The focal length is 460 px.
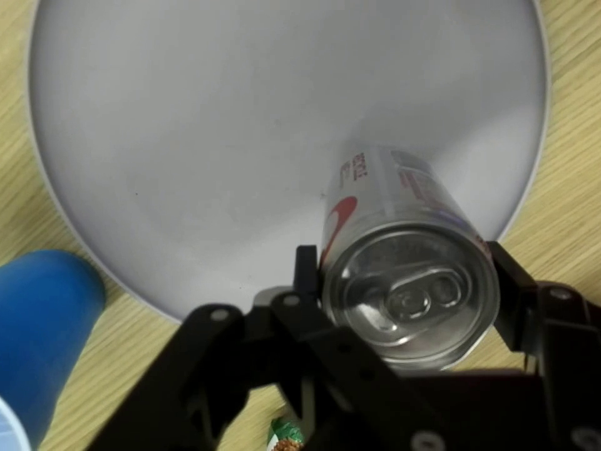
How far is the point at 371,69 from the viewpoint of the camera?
23.8 centimetres

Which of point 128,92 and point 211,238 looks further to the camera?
point 211,238

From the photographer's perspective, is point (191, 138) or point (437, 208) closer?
point (437, 208)

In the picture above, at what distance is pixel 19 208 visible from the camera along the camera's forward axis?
0.867 ft

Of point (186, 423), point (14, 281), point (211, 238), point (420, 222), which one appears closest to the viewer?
point (186, 423)

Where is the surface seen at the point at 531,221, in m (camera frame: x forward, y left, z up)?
(0.270, -0.139, 0.002)

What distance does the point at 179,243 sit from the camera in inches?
10.59

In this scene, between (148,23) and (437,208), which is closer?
(437,208)

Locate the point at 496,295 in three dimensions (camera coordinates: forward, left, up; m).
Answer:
(0.137, -0.059, -0.021)

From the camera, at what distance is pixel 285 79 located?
240mm

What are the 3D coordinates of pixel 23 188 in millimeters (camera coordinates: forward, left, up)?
(261, 155, 21)

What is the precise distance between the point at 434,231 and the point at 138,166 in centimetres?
17.9

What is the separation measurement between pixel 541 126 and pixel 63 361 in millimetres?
264

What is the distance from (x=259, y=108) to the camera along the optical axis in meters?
0.244

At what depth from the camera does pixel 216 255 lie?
0.272m

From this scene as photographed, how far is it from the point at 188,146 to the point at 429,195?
0.145 meters

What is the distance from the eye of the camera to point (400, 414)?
2.91 inches

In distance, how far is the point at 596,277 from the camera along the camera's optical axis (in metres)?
0.282

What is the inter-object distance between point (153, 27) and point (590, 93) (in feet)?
0.772

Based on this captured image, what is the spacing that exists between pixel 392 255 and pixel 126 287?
0.589 feet

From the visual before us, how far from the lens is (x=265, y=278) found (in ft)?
0.907

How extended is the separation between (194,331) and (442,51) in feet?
0.649

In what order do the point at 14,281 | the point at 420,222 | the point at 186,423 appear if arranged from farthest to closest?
1. the point at 14,281
2. the point at 420,222
3. the point at 186,423
